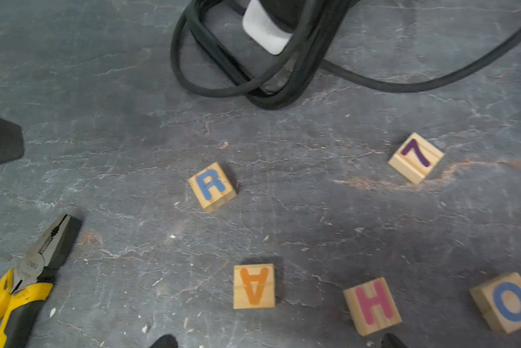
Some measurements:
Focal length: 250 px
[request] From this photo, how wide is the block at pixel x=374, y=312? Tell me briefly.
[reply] roughly 3.2 cm
